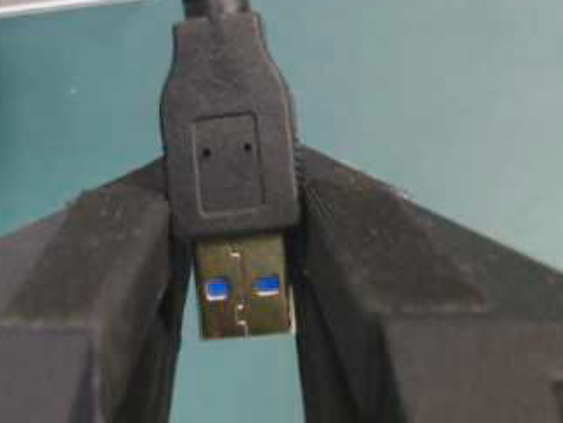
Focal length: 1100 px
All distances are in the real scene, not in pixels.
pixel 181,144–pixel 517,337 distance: 0.051 metres.
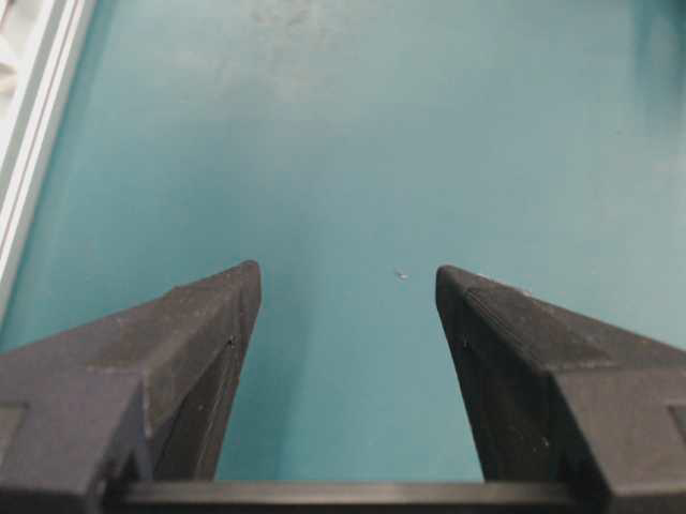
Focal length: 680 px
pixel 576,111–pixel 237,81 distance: 0.119 metres.
